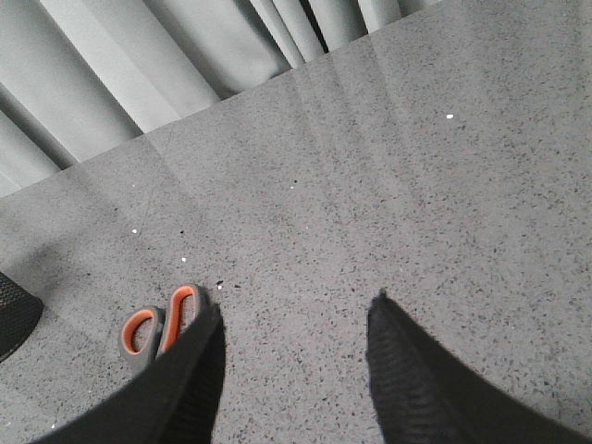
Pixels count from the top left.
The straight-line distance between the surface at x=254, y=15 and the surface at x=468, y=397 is 0.626 meters.
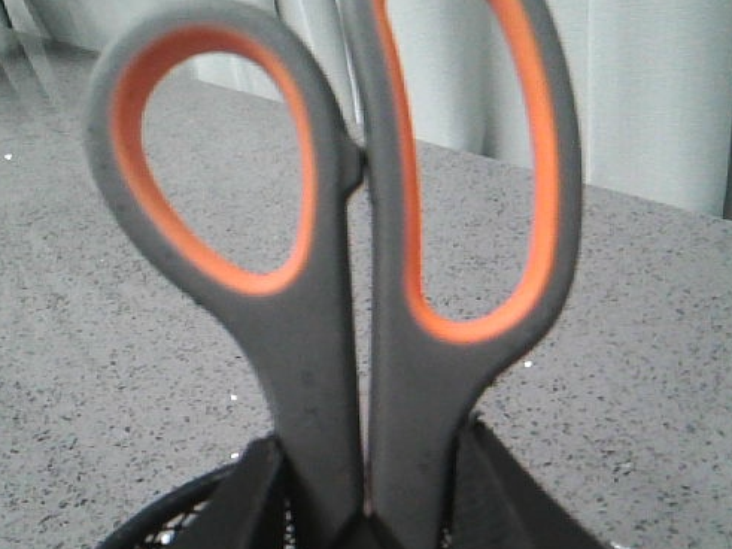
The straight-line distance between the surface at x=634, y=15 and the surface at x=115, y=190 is 0.304 meters.
